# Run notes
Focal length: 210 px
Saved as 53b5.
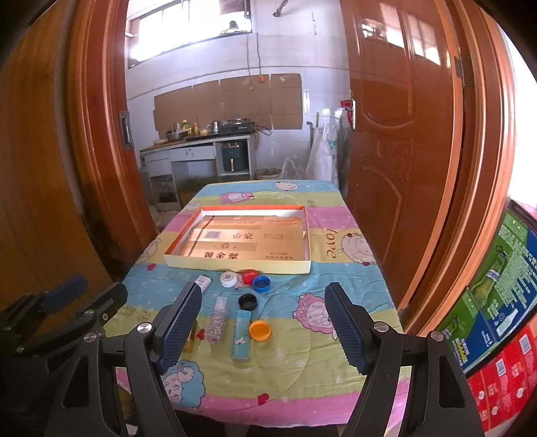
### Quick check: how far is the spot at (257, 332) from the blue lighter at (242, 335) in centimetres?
2.3

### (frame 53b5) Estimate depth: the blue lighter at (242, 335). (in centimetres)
26.4

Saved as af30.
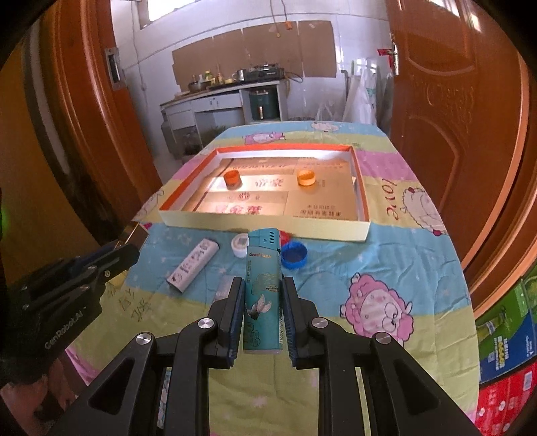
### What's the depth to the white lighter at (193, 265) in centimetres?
23.4

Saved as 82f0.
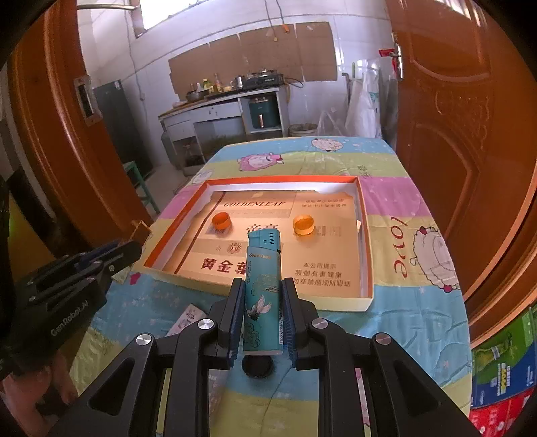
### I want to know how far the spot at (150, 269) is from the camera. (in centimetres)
25.7

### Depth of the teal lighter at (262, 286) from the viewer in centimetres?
11.6

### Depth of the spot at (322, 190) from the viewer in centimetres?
35.4

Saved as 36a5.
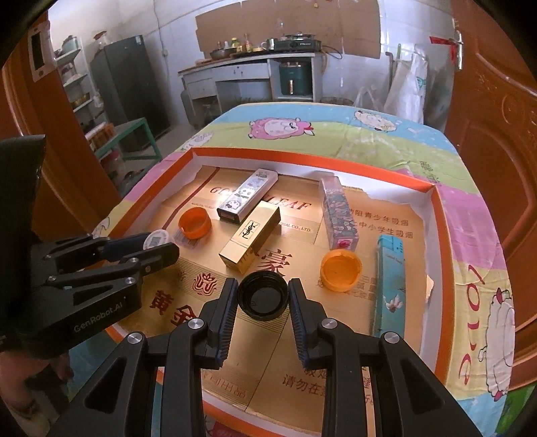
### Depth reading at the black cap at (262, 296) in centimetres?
11.8

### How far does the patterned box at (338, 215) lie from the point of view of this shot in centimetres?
15.6

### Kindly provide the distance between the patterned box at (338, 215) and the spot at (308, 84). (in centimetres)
157.6

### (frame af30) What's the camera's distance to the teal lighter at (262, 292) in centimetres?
11.3

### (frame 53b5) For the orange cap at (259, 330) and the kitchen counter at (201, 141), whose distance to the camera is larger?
kitchen counter

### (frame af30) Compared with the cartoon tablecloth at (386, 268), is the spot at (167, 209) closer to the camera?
no

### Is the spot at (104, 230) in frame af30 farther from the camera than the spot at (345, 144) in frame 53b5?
no

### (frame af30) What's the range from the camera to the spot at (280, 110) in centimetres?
153.5

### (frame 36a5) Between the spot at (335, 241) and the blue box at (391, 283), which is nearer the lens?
blue box at (391, 283)

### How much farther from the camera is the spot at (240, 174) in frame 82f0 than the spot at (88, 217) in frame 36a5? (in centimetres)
25.8

